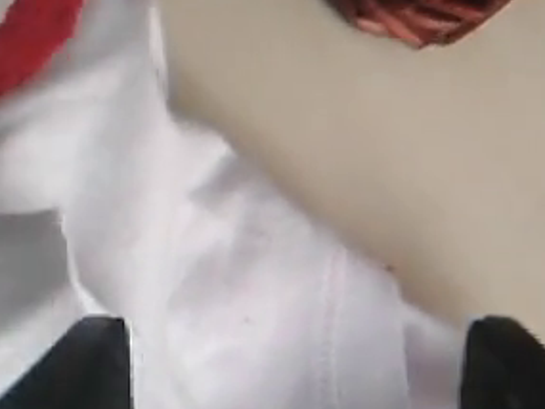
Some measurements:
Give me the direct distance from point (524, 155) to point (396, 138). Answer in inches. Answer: approx. 1.8 in
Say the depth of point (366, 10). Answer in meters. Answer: approx. 0.265 m
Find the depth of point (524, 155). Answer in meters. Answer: approx. 0.296 m
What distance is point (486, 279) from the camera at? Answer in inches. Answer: approx. 11.1 in
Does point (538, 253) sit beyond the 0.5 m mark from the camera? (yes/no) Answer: no
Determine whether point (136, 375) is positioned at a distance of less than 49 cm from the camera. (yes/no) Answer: yes
